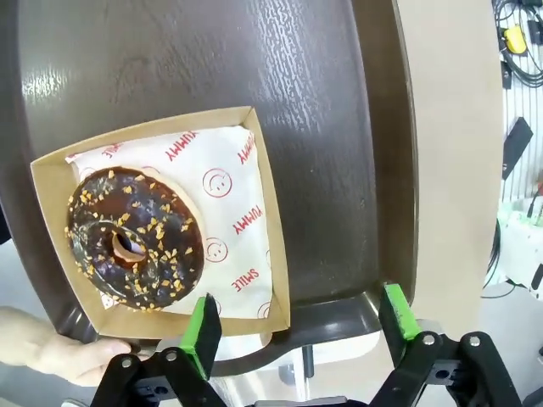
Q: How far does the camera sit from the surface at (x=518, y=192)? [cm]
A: 59.2
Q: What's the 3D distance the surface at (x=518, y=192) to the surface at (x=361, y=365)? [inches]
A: 22.3
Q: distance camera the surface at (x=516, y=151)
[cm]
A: 54.5
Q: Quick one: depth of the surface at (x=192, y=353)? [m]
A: 0.099
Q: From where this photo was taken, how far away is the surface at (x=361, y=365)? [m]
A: 0.555
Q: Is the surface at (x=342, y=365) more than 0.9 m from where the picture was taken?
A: no
